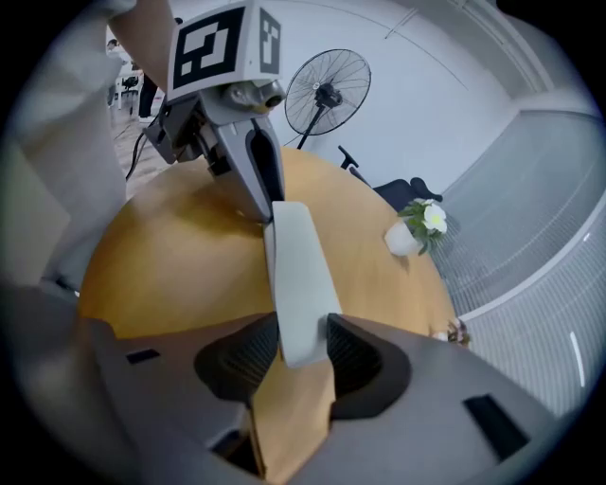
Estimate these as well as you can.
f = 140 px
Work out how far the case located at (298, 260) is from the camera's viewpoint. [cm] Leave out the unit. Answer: 14.6
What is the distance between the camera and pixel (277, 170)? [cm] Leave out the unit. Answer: 16.1
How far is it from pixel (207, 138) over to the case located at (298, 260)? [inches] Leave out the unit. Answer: 5.5
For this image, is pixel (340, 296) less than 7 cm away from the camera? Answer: no
